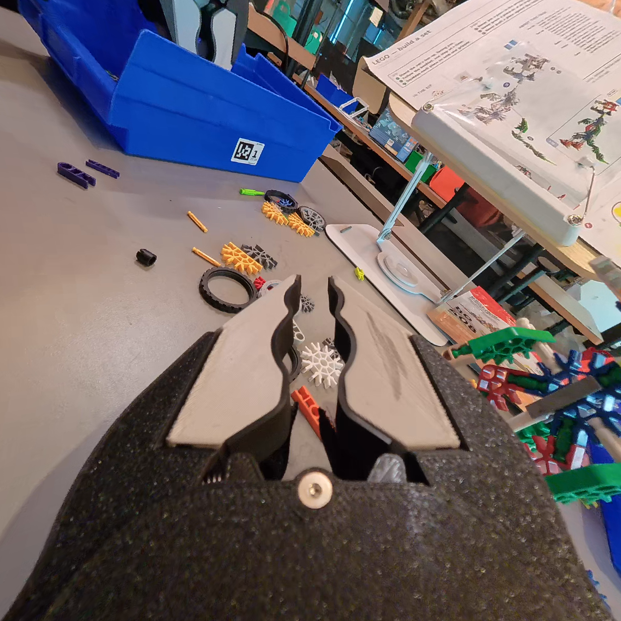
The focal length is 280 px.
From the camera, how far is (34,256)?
16.7 cm

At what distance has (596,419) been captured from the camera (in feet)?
0.346

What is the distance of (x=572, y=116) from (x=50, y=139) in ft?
1.649

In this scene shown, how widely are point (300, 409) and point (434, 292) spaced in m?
0.339

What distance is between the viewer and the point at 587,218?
0.881 feet

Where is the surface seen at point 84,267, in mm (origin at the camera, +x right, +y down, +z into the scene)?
(-139, -26, 179)

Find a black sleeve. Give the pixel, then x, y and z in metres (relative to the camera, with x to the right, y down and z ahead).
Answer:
[146, 257], at (-0.113, -0.036, 0.198)

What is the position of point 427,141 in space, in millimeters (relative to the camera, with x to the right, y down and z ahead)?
(135, -194, 323)

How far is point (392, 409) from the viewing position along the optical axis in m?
0.070

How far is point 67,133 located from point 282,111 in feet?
0.698

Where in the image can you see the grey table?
(71,300)

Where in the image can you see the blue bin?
(198, 117)

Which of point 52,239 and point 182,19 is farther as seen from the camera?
point 182,19

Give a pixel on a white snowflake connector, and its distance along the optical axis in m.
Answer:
(321, 364), 0.224 m

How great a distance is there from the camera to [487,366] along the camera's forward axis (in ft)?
0.500

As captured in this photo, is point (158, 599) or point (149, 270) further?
point (149, 270)

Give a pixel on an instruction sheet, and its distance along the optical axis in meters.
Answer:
(528,80), 0.318 meters

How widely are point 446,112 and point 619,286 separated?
0.312 metres

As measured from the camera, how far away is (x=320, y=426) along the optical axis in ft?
0.606

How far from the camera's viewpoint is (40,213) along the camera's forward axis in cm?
18.8

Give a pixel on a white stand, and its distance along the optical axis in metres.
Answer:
(382,263), 0.405 metres

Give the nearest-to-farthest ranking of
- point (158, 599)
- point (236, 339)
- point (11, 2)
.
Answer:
point (158, 599) → point (236, 339) → point (11, 2)

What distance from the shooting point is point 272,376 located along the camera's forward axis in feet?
0.262
